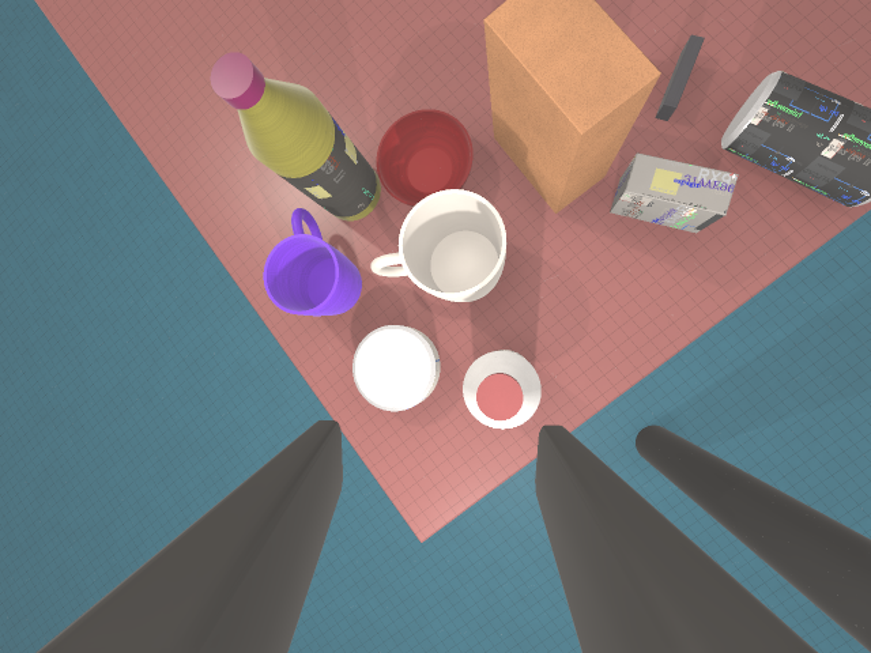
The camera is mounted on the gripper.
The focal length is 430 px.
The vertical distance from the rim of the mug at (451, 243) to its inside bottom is 0.095 meters.
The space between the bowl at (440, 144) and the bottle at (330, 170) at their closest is 0.007 meters.
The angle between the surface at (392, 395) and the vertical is 90°.
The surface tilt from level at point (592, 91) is 0°.
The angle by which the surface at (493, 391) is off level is 0°.
